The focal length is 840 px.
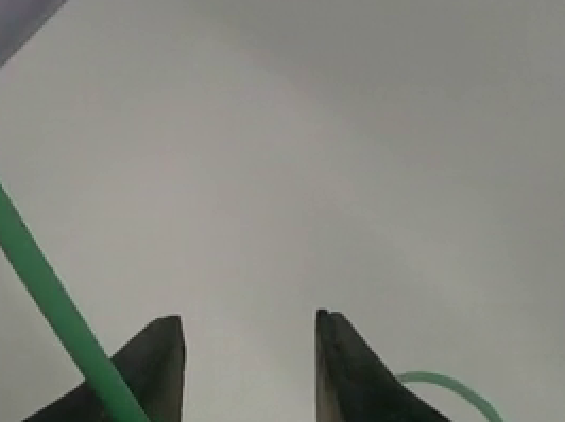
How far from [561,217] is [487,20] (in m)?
0.129

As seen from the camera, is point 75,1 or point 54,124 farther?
point 75,1

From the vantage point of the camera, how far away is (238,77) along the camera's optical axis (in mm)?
516

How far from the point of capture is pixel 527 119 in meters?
0.400

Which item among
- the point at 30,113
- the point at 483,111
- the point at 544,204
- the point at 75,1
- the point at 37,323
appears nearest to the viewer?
the point at 544,204

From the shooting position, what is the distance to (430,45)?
454 mm

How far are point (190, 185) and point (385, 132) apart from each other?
0.122 meters

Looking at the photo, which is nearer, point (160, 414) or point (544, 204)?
point (160, 414)

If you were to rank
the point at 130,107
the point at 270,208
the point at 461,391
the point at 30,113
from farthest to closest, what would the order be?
the point at 30,113 > the point at 130,107 > the point at 270,208 > the point at 461,391

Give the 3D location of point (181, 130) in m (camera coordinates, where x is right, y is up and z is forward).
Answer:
(-0.062, 0.050, 0.520)

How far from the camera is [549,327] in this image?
0.346 meters

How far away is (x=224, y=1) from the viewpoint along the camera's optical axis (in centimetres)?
56.1

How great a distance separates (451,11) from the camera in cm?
45.8

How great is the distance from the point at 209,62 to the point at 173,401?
429mm

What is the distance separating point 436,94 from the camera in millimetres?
435

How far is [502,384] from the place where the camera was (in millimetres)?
344

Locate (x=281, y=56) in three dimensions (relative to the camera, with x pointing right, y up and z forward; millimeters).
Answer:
(-1, 93, 508)

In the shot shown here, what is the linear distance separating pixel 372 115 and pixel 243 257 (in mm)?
102

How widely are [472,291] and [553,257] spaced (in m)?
0.037

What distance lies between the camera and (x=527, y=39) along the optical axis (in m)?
0.424

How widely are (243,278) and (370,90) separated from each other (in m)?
0.124

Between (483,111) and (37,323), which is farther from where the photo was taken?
(37,323)

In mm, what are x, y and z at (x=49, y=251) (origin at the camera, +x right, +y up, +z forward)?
(-145, -25, 524)
